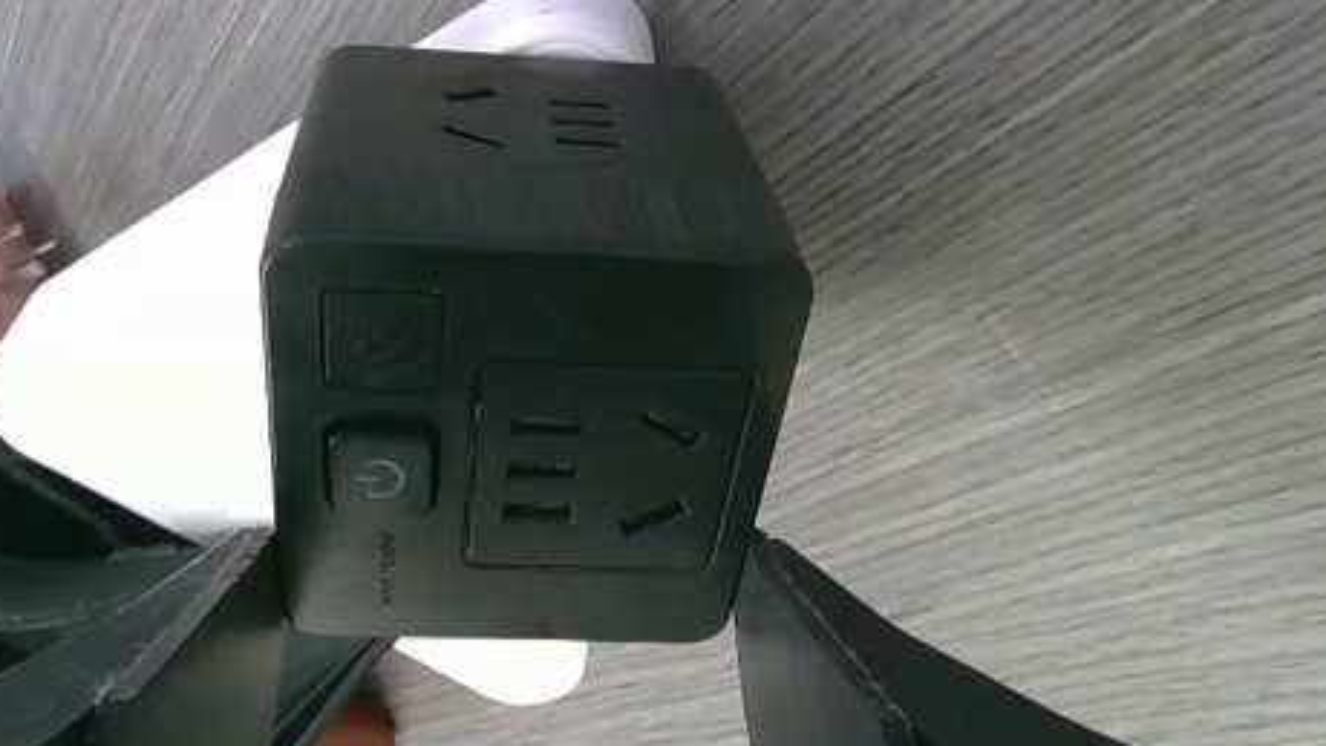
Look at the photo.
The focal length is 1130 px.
How wide should I open the fingers to get around the black cube? A rough figure will do. 6 cm
What's the distance to the black cube from the camera position? A rough figure will do. 12 cm
How far would I have to move to get from the black cube at pixel (534, 381) to the white plug at pixel (145, 338) in a straight line? A rough figure will do. 10 cm
